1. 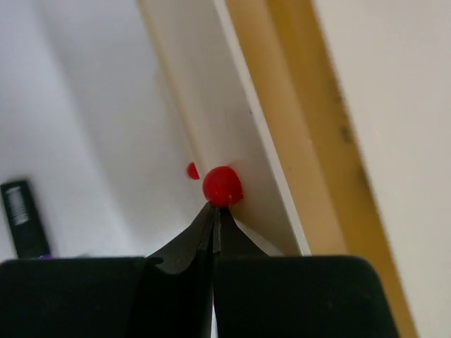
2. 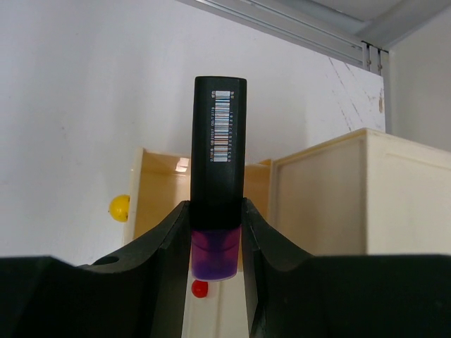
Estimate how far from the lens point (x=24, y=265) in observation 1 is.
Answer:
roughly 3.3 cm
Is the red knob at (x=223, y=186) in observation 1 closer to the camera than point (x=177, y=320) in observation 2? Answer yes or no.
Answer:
no
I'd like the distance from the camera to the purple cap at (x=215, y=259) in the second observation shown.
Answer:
roughly 14.2 cm
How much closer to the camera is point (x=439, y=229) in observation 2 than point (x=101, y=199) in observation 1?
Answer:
15.6 cm
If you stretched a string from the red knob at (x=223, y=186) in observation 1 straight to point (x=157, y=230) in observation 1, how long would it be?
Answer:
roughly 21.3 cm
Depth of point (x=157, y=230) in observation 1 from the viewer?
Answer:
roughly 31.2 cm
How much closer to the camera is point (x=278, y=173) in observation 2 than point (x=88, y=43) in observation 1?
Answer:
10.2 cm
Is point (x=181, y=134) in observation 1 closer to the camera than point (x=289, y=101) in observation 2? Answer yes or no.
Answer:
yes
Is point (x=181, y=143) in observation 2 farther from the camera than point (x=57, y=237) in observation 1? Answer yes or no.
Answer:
yes
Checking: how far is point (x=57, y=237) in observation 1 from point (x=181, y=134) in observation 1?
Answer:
roughly 15.9 cm
